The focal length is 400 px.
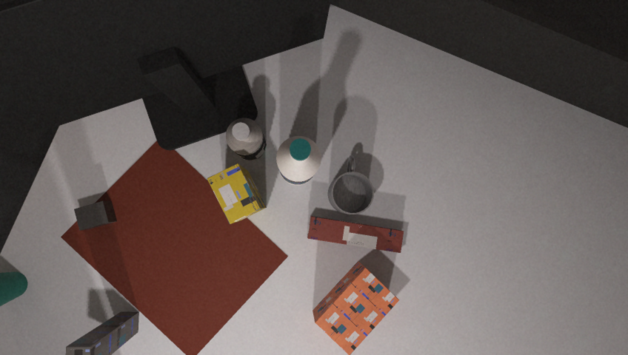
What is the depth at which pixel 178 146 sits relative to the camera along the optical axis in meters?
0.84

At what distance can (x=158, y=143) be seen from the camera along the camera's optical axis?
83.6cm

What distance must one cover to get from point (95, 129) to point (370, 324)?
2.261 ft

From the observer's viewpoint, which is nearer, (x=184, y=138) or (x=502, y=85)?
(x=184, y=138)

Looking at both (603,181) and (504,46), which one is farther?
(603,181)

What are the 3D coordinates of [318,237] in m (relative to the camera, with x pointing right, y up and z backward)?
(0.008, -0.123, -0.813)

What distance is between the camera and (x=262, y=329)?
2.737 feet

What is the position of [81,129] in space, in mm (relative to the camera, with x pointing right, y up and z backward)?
(-490, 102, -840)

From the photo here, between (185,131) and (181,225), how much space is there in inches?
7.85

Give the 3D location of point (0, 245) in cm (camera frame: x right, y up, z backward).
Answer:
(-131.6, -28.4, -167.5)

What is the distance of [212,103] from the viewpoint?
0.83 m

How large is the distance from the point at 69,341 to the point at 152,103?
1.692 ft

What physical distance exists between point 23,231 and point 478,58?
1.02 m

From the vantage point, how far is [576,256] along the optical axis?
2.893 ft

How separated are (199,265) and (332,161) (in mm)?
357

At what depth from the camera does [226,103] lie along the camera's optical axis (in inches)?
33.43

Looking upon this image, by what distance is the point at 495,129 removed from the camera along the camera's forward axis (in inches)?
35.05

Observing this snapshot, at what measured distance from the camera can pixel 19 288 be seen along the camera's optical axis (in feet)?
2.58

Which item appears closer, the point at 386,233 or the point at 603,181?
the point at 386,233

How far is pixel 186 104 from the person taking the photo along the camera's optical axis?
76.4cm

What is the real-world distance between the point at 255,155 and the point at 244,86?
0.16 metres
